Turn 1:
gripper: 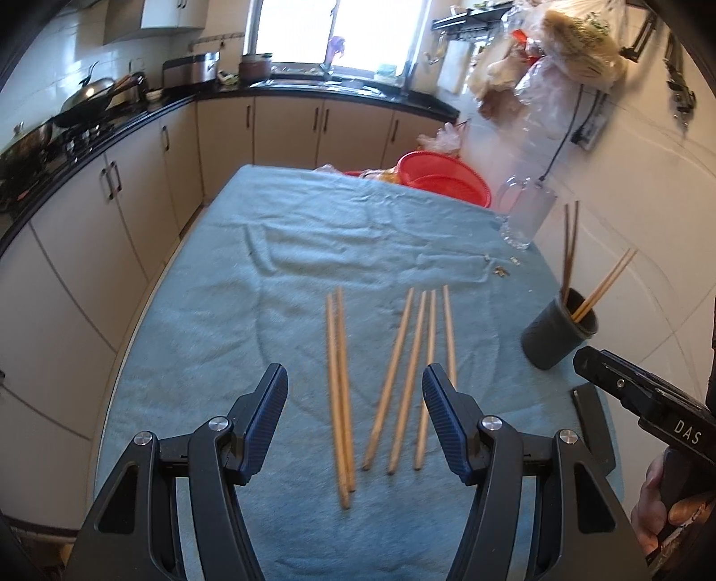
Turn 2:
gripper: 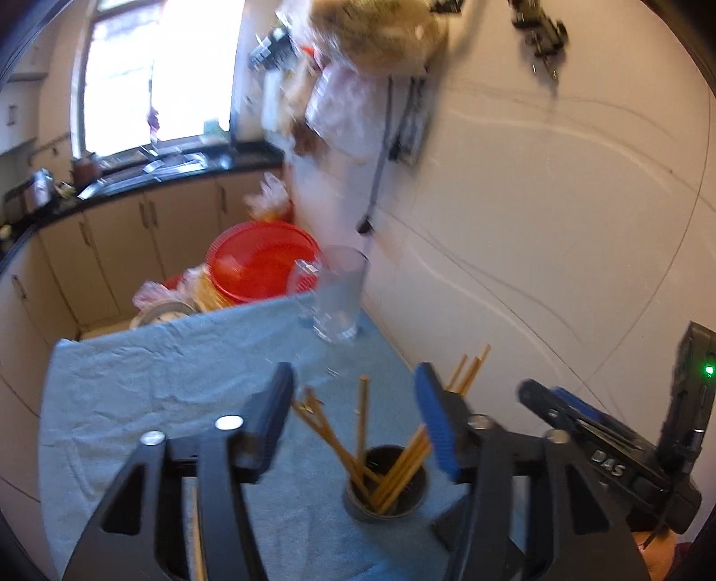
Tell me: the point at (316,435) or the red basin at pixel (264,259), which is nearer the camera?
The point at (316,435)

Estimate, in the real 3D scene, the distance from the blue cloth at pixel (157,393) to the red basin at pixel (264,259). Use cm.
About 62.4 centimeters

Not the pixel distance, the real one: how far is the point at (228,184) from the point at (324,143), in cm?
About 61.4 centimeters

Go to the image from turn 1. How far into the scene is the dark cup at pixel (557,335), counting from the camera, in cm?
About 28.2 centimeters

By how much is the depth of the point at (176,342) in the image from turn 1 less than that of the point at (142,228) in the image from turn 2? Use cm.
76.8 centimeters

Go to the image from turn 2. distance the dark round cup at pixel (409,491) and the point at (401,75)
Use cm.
About 62.4 centimeters

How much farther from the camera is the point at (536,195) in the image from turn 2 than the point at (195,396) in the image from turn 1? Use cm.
7.3 centimeters

